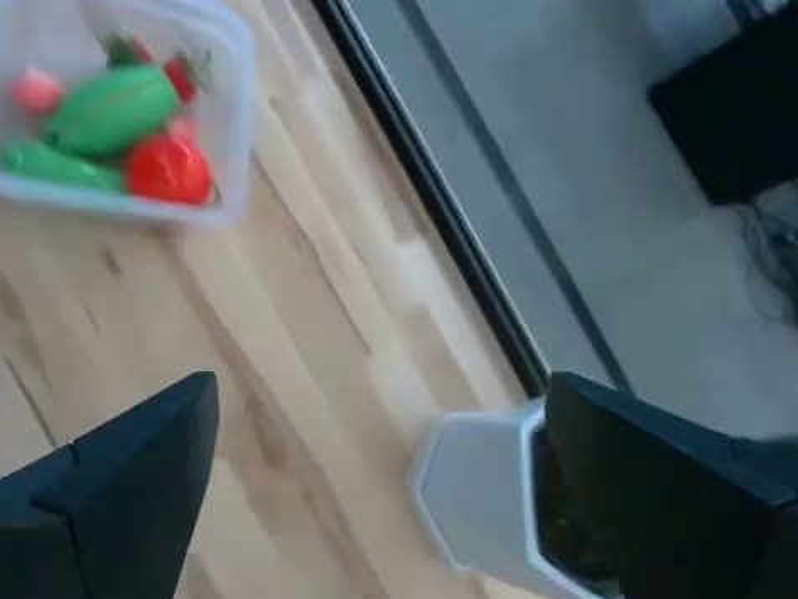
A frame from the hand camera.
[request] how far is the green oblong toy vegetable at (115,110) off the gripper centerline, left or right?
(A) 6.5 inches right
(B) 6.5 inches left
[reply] (B) 6.5 inches left
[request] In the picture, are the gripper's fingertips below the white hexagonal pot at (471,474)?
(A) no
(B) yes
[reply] (A) no
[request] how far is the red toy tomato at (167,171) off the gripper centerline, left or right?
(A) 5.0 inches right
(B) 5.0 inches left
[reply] (B) 5.0 inches left
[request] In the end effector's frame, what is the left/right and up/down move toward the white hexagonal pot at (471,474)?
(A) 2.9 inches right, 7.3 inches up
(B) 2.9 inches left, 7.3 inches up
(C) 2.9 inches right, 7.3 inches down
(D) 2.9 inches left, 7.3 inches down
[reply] (C) 2.9 inches right, 7.3 inches down
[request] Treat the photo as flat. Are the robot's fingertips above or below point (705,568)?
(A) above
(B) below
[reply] (A) above
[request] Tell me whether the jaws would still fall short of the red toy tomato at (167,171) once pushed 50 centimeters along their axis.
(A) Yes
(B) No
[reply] (B) No
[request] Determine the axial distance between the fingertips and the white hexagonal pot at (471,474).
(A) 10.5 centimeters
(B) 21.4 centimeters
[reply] (B) 21.4 centimeters
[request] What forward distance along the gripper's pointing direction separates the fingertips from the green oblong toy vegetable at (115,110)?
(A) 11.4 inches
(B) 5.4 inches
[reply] (A) 11.4 inches
